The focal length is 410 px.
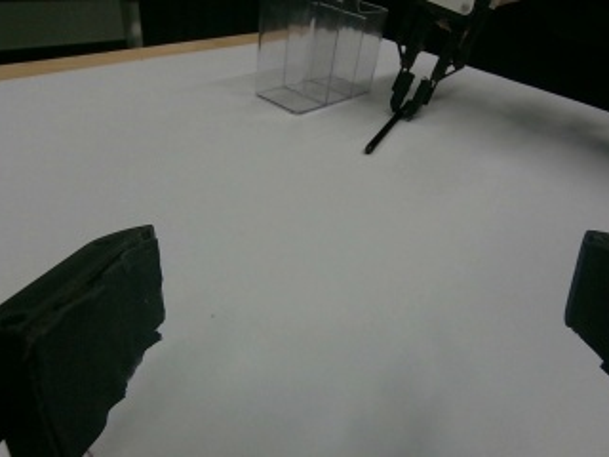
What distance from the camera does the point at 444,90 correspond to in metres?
0.504

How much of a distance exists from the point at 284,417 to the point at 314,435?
13 millimetres

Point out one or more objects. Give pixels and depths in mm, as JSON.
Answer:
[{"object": "pen", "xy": [383, 134], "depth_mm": 369}, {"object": "organizer", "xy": [322, 50], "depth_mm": 368}]

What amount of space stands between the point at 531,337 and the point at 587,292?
5.67 inches

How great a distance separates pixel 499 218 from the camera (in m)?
0.292

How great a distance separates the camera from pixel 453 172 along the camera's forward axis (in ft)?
1.115

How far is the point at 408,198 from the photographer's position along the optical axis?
0.972 ft

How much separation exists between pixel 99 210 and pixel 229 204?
74mm

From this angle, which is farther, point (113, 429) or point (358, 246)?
point (358, 246)

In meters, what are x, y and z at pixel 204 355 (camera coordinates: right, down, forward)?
(-0.042, 0.053, 0.177)

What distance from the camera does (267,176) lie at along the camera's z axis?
29.8cm

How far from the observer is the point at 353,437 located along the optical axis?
155mm

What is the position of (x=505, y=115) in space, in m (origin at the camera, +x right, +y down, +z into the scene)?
(0.231, -0.130, 0.461)

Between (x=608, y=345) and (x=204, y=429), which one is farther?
(x=204, y=429)

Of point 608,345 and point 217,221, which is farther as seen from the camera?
point 217,221

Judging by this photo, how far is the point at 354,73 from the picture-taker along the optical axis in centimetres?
42.5

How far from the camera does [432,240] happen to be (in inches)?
10.24

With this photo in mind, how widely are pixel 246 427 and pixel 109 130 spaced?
0.845 feet
